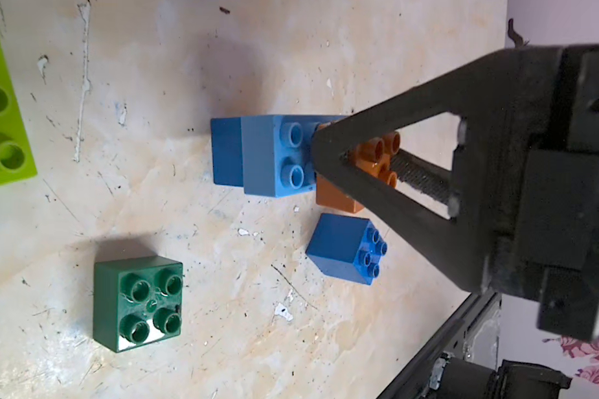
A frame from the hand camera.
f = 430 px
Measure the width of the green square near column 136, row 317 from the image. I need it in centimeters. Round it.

4 cm

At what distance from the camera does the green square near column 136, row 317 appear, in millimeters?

177 mm

